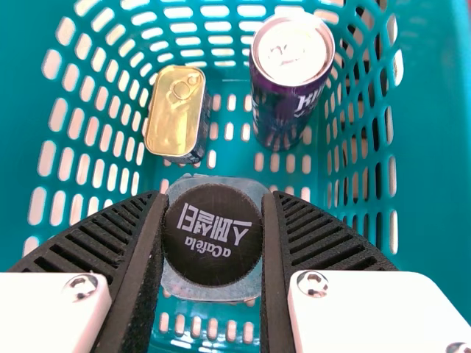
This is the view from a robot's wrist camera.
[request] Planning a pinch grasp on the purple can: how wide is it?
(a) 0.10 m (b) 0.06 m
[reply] b
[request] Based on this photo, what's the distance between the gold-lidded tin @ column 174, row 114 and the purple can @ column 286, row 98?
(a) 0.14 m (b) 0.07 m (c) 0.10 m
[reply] a
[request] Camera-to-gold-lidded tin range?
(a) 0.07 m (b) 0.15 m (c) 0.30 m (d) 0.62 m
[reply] c
